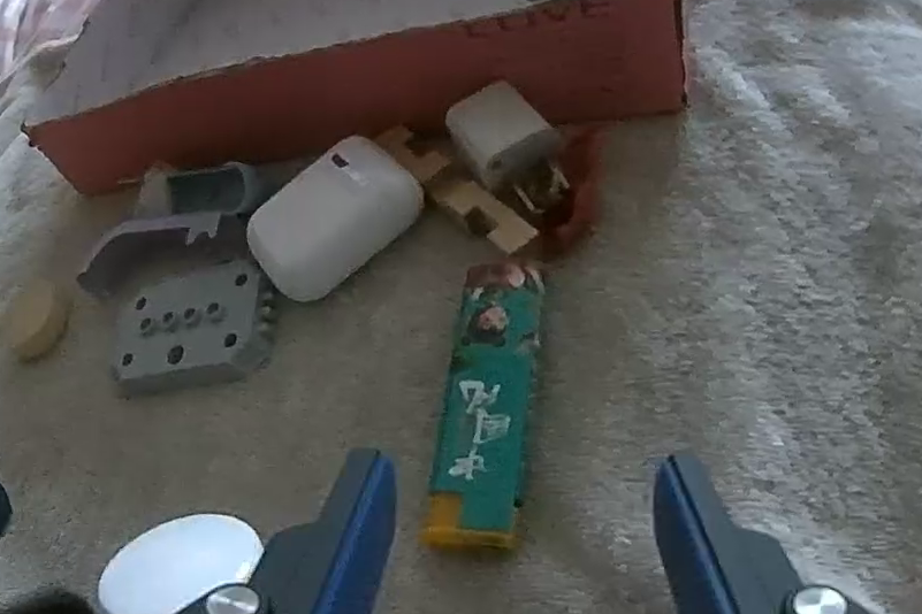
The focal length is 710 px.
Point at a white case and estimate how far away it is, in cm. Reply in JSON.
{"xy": [353, 200], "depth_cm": 20.9}
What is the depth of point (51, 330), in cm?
23.6
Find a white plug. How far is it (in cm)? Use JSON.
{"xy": [501, 137], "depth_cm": 20.3}
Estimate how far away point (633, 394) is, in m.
0.175
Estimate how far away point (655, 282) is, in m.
0.192
